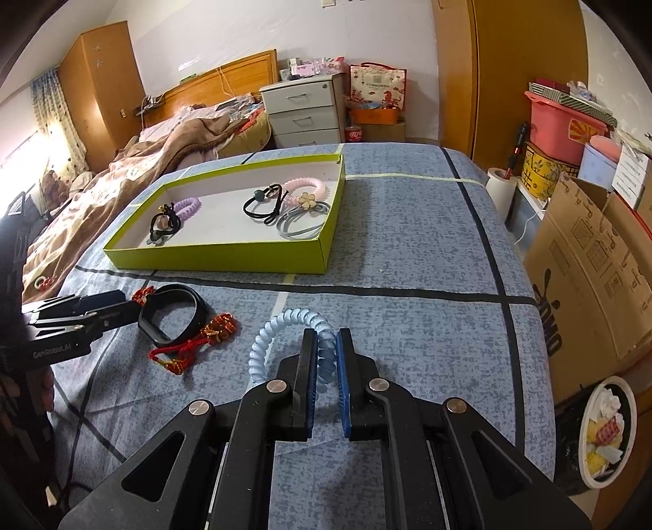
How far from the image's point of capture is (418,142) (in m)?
1.495

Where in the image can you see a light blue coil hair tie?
(281, 334)

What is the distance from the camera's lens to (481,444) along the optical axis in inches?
1.81

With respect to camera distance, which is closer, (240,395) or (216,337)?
(240,395)

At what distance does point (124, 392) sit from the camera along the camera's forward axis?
13.0 cm

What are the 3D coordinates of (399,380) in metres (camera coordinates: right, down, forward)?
(0.040, 0.057, 0.122)

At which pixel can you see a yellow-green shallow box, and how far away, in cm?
[228, 257], 18.3 cm

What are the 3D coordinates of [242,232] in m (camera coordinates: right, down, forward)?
(-0.079, -0.040, 0.232)

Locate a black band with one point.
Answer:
(173, 314)

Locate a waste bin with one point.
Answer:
(603, 432)

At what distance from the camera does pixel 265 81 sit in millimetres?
1290

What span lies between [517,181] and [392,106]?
0.905 meters

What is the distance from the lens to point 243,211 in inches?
10.16

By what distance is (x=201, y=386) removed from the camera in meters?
0.134

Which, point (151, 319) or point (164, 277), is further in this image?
point (164, 277)

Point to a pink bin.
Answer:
[567, 126]

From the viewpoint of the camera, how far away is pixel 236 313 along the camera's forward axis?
170 mm

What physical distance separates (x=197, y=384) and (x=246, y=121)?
1.396 metres

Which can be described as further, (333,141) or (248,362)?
(333,141)

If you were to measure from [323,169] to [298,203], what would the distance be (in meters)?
0.070

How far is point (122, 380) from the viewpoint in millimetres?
137

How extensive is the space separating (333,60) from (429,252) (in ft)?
5.211
